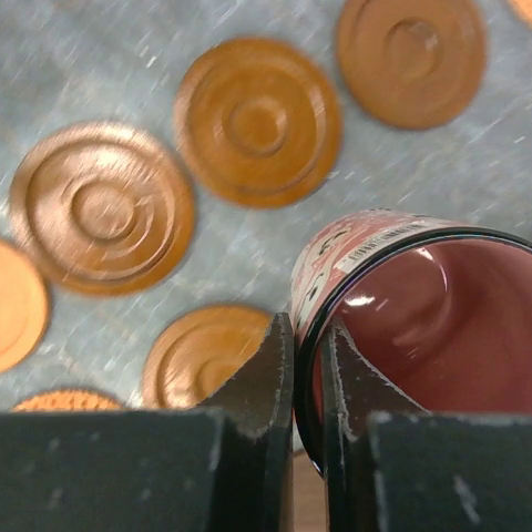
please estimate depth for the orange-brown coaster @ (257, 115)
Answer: 0.313 meters
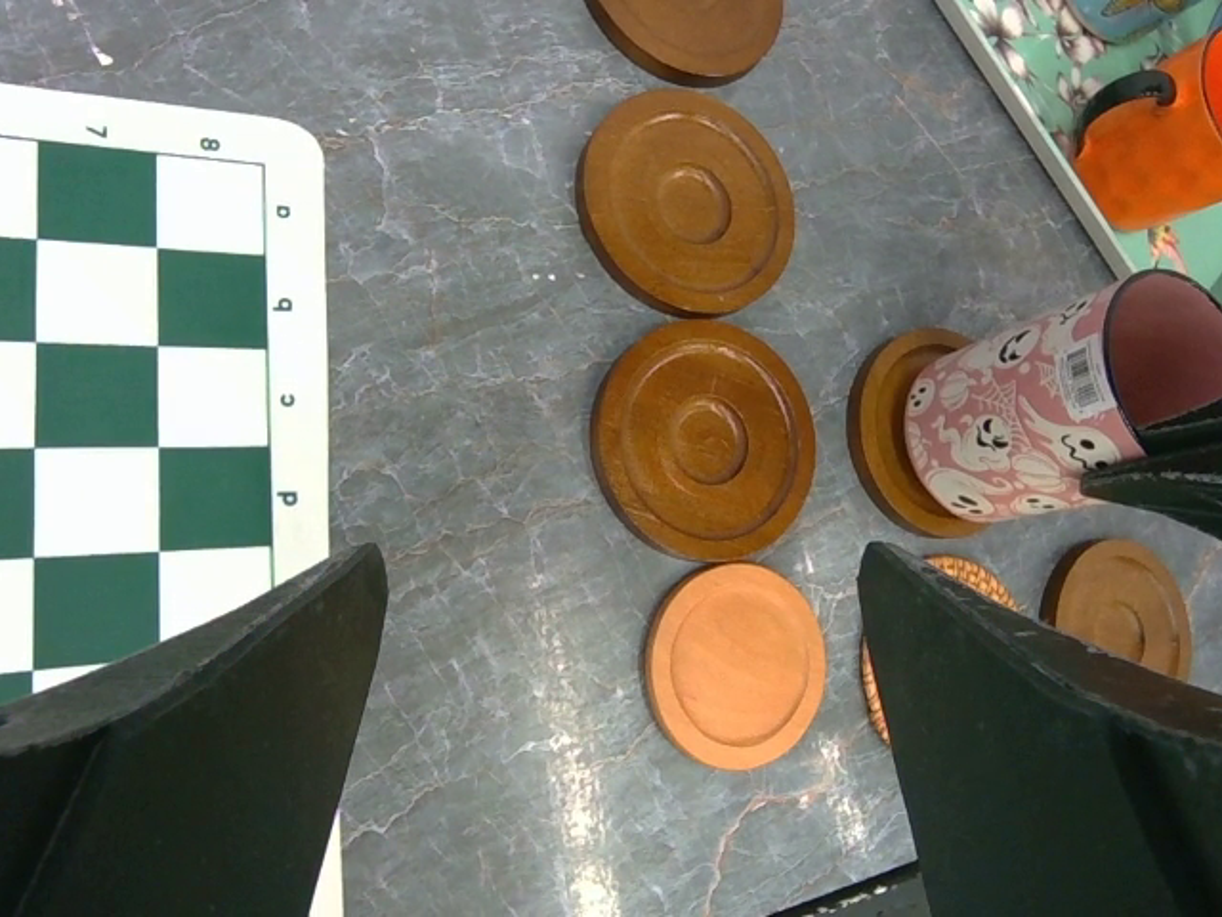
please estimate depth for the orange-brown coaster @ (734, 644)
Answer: 0.366 meters
